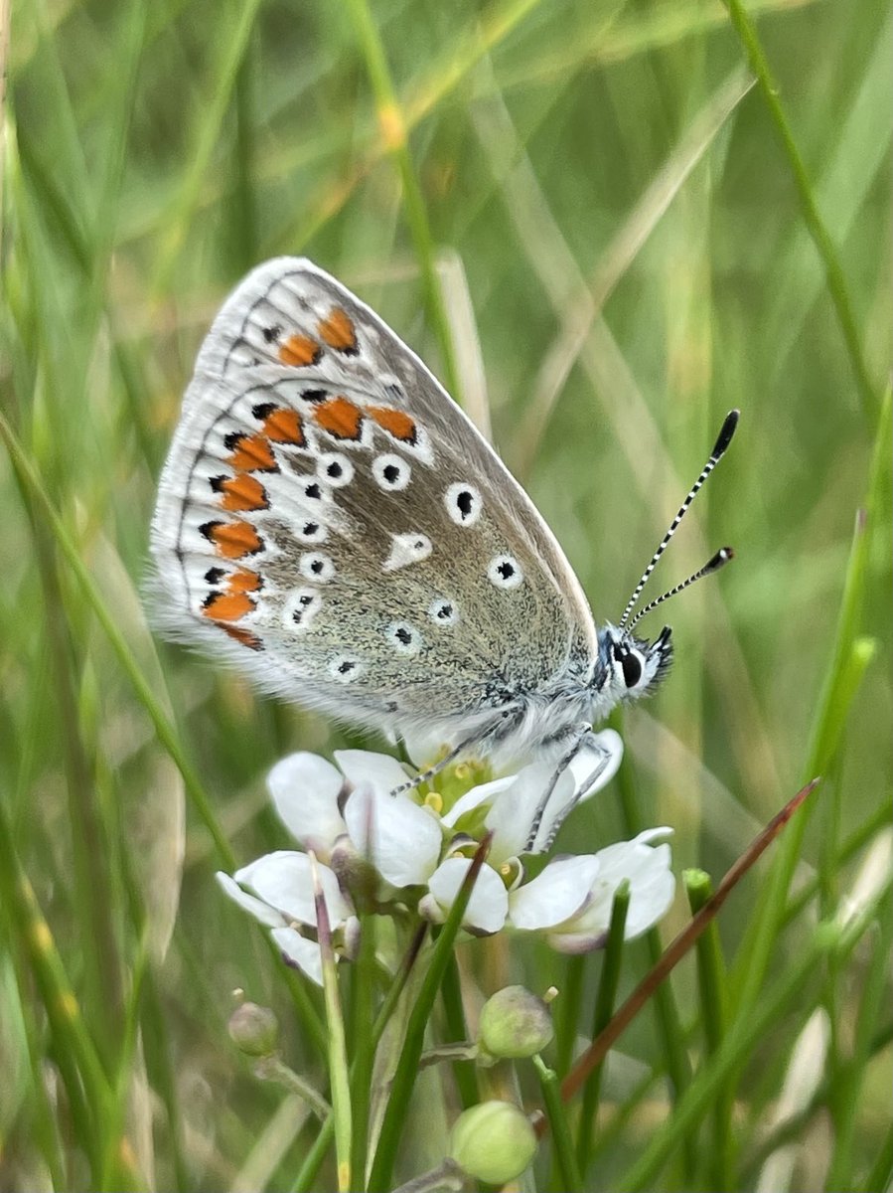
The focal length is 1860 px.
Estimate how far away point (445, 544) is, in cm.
6.2
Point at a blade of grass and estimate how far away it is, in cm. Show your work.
Pixel: (820, 733)
Opposite edges: (744, 1009), (887, 394)
Apparent size = √((887 - 744)² + (1009 - 394)²) = 631 px
Physical size ≈ 1.8 cm
Depth = focal length · physical size / apparent size = 1860 · 1.8 / 631 = 5.3 cm
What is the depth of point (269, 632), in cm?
6.3
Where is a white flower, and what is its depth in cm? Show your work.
Pixel: (444, 852)
Opposite edges: (219, 877), (666, 859)
Apparent size = √((666 - 219)² + (877 - 859)²) = 447 px
Physical size ≈ 1.2 cm
Depth = focal length · physical size / apparent size = 1860 · 1.2 / 447 = 5.0 cm
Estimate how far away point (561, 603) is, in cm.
6.3
